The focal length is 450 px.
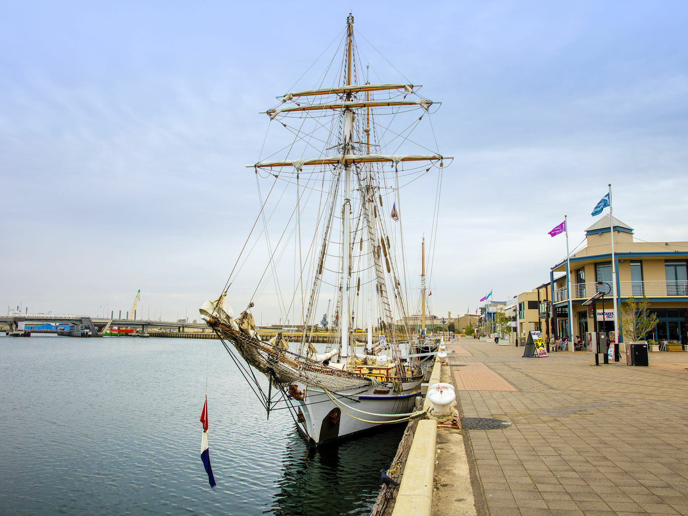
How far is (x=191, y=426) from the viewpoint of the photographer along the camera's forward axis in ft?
62.4

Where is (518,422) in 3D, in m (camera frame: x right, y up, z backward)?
(3.48, -3.28, -9.05)

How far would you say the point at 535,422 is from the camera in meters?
9.02

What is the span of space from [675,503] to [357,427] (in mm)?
11249

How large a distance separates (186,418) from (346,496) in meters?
12.2

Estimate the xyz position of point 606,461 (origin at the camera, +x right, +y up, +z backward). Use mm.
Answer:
(3638, -2820, -6305)

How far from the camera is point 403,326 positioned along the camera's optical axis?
87.9 ft

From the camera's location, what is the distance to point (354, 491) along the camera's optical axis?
11.3 m

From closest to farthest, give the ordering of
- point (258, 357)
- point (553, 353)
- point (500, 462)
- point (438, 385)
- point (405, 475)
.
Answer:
point (405, 475) < point (500, 462) < point (438, 385) < point (258, 357) < point (553, 353)

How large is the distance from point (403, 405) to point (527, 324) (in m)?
56.0

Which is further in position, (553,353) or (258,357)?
(553,353)

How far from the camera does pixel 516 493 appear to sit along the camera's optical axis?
5174 mm

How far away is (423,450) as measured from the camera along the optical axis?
624 centimetres

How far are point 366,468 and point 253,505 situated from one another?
357 centimetres

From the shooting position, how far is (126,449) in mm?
15344

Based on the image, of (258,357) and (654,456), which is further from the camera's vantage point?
(258,357)

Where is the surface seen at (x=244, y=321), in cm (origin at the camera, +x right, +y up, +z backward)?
(-256, -164, -1155)

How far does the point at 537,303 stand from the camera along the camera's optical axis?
60.0m

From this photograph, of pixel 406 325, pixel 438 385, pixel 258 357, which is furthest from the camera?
pixel 406 325

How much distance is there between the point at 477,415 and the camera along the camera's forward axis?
987 centimetres

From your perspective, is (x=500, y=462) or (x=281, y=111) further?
(x=281, y=111)

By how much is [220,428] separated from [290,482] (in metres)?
7.31

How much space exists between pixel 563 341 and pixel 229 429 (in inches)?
1225
